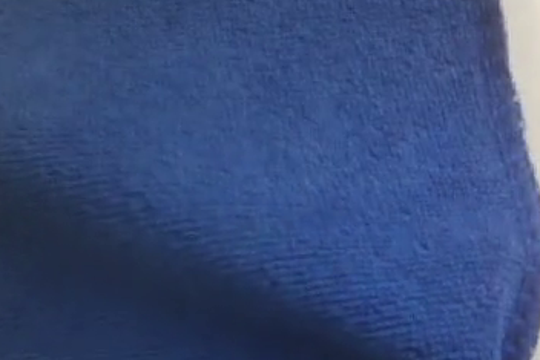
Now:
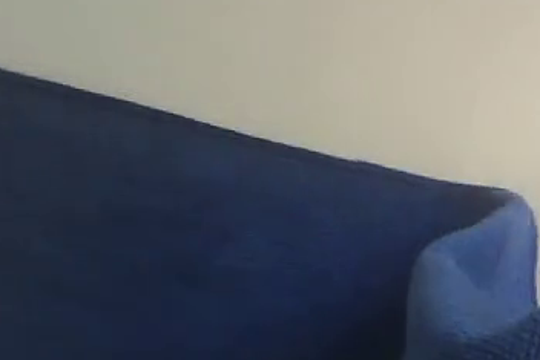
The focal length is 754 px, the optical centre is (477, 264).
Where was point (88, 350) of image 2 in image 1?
out of view
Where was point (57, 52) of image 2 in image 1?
out of view
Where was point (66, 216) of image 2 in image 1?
out of view
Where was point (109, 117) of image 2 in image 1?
out of view
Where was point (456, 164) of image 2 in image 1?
out of view
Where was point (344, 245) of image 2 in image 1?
out of view
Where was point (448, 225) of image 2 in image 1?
out of view
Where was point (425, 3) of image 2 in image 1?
out of view
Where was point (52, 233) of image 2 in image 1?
out of view
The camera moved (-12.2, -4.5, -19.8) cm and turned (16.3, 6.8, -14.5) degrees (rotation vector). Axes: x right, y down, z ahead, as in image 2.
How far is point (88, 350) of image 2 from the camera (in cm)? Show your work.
Same point in image 1: out of view, so can't triangulate
Depth by eye ≈ 28.6 cm
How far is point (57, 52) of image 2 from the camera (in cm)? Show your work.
Same point in image 1: out of view, so can't triangulate
Depth by eye ≈ 30.2 cm
